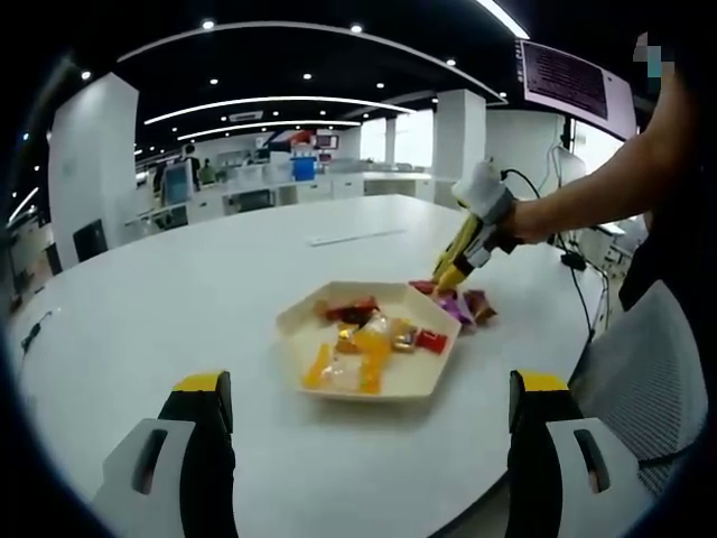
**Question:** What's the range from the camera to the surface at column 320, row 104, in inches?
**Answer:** approximately 206.2 in

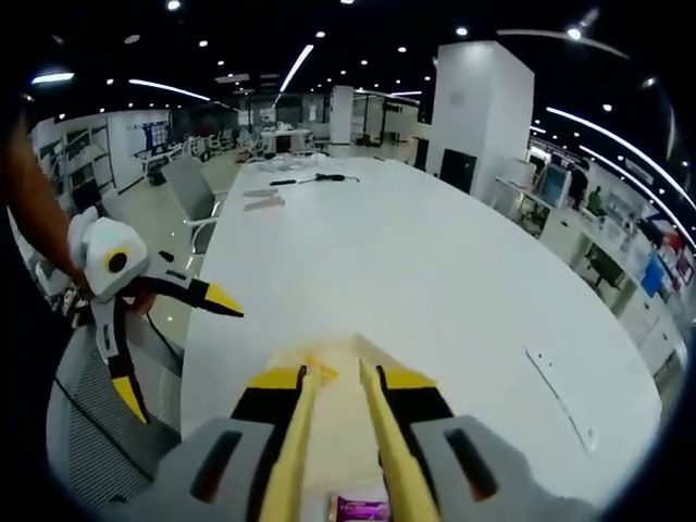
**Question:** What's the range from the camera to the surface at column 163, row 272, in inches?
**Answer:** approximately 7.7 in

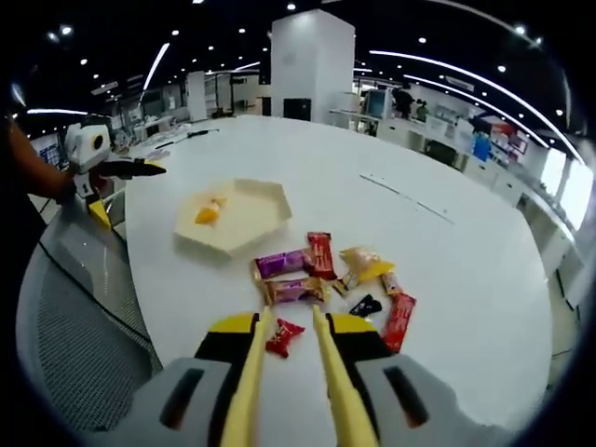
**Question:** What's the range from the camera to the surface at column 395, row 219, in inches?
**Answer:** approximately 14.1 in

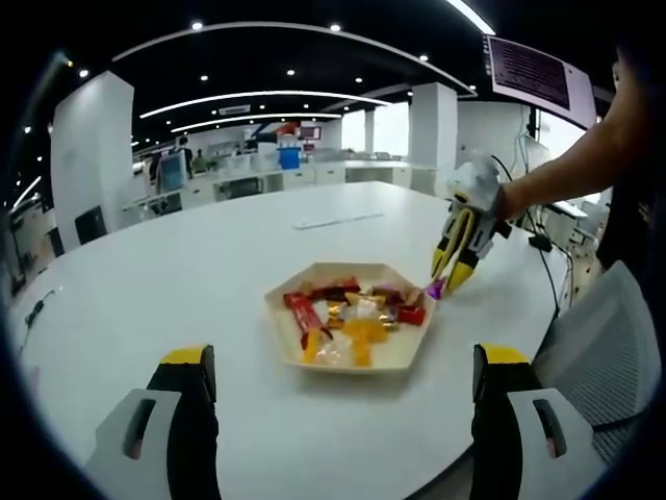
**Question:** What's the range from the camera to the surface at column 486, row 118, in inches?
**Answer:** approximately 139.3 in

